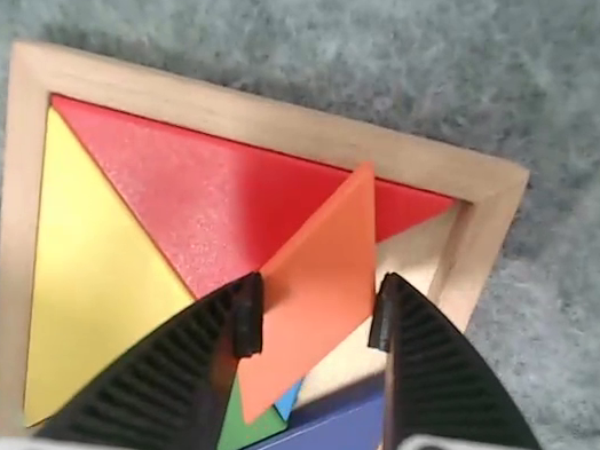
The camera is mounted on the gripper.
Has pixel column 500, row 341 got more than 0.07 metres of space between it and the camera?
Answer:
Yes
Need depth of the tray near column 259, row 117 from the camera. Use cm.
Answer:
11.2 centimetres
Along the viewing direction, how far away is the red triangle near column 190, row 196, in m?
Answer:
0.119 metres
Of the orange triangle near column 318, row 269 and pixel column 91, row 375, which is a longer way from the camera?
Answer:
Pixel column 91, row 375
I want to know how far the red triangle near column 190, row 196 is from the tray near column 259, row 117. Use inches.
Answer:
1.0 inches
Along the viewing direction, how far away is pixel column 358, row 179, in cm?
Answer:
10.8 centimetres
